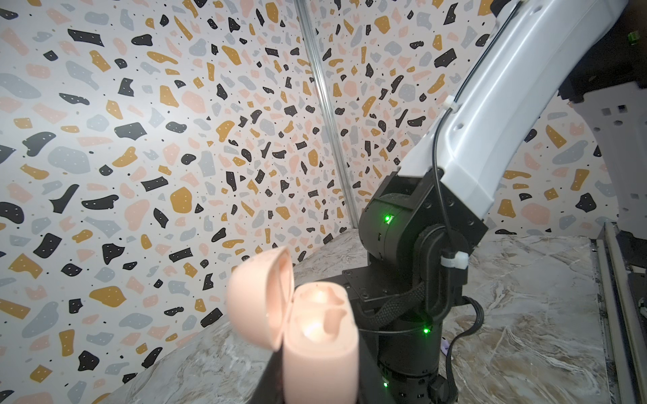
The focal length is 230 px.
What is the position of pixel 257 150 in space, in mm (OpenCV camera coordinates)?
(-206, -194, 763)

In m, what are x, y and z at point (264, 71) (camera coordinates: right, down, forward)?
(-0.189, -0.452, 0.777)

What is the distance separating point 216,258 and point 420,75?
0.814 metres

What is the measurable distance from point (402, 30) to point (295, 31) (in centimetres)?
40.0

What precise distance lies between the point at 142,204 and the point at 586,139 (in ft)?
3.460

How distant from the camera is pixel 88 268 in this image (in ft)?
1.617

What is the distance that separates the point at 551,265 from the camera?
46.5 cm

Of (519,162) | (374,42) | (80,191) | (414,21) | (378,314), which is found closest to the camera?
(378,314)

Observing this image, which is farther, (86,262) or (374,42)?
(374,42)

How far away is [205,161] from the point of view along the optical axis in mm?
655

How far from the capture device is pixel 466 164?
0.154 m

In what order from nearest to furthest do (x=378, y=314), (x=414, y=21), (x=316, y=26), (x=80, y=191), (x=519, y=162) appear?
(x=378, y=314) → (x=80, y=191) → (x=519, y=162) → (x=414, y=21) → (x=316, y=26)

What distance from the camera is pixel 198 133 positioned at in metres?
0.643

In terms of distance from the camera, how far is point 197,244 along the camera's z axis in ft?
2.101

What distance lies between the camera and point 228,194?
69.9cm

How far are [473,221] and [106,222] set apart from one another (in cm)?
68.6

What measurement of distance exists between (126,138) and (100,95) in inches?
3.70

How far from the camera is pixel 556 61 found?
160 millimetres

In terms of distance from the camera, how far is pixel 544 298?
1.305ft

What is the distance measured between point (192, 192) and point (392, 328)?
62.8 centimetres

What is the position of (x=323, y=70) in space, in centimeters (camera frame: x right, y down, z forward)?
(1.7, -53.9, 91.8)

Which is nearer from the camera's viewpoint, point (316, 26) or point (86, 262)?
point (86, 262)

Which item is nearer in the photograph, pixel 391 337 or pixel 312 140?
pixel 391 337
